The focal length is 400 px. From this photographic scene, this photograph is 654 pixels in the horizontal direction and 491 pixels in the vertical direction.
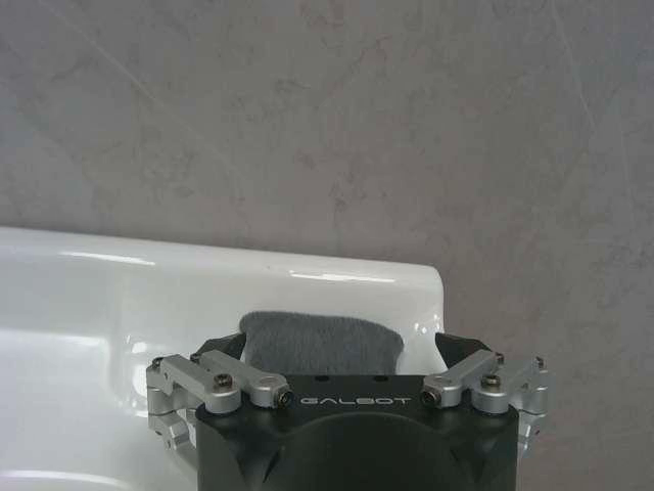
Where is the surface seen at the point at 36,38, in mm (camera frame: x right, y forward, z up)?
(-130, 180, 96)

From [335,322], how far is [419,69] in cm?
15.2

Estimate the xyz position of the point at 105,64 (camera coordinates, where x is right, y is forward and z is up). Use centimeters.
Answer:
(-10.3, 18.9, 8.8)

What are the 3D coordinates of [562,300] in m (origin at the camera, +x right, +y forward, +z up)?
(0.200, 0.325, -0.043)

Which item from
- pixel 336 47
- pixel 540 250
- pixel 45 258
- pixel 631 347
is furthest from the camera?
pixel 631 347

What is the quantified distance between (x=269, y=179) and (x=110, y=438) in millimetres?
173

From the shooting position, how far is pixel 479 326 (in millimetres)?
333

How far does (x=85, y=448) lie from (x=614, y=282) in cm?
39.2

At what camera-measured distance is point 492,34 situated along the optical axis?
19.9 cm

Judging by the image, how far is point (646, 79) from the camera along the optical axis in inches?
8.73

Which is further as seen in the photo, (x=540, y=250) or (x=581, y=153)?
(x=540, y=250)

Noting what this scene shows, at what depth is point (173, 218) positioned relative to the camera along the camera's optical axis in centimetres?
24.3

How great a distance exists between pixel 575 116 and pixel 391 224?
0.124 meters

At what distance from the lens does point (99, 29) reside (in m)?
0.181

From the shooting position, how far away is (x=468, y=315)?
0.323m

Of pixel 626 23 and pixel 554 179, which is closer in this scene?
pixel 626 23

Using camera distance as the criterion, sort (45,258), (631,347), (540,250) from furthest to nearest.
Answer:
(631,347) → (540,250) → (45,258)

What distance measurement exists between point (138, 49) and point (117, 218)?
0.324 feet

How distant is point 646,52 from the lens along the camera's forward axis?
0.698ft

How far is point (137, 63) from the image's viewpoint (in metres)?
0.191

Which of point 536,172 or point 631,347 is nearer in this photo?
point 536,172

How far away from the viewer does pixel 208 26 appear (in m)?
0.185

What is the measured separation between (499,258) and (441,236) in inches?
2.08
